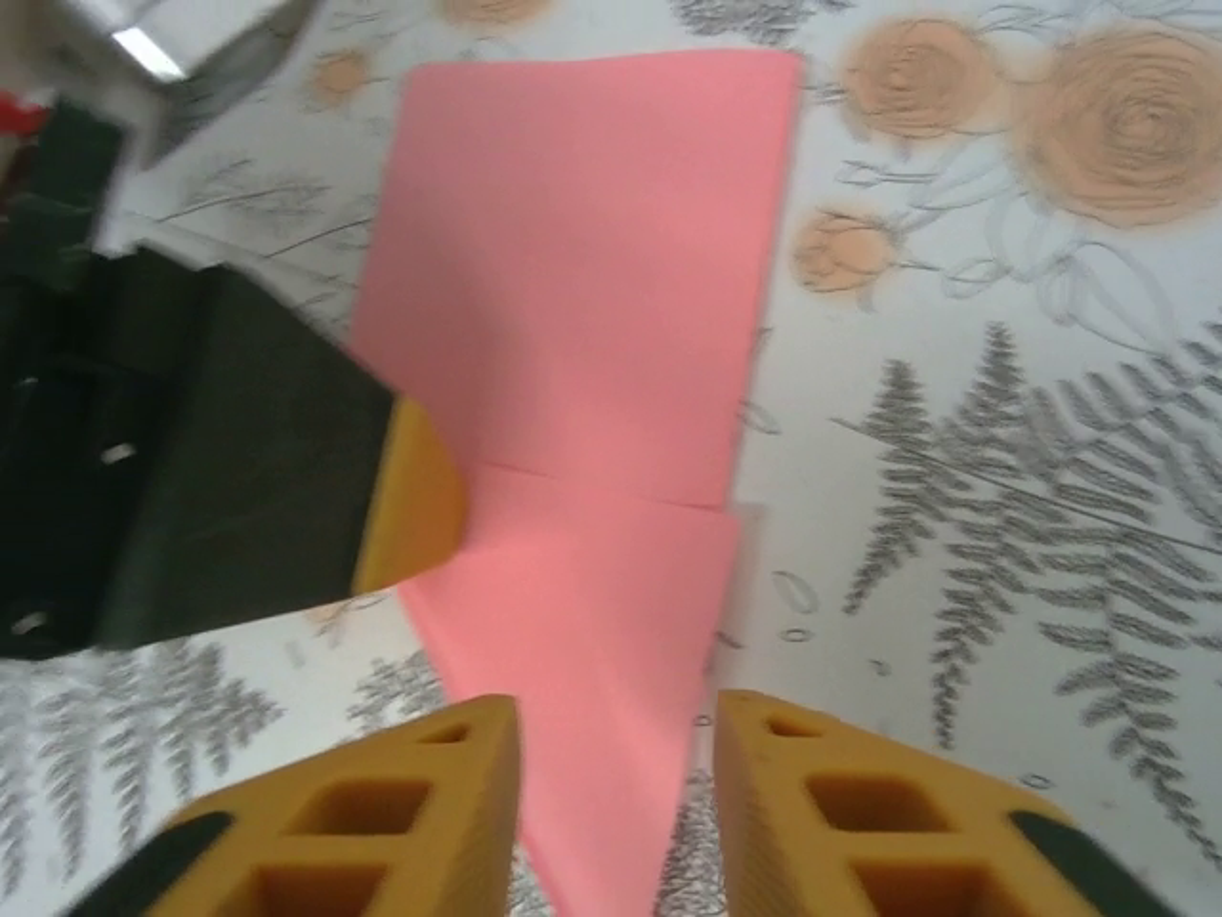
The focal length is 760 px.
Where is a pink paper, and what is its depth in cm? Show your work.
Pixel: (569, 256)
Edges: (532, 470), (602, 59)
Size in pixels = sqrt((602 - 532)^2 + (470 - 59)^2) = 417 px
Physical size: about 9.7 cm
Depth = focal length * physical size / size in pixels = 760 * 9.7 / 417 = 17.7 cm
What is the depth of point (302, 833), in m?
0.065
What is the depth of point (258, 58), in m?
0.205
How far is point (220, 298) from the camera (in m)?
0.113
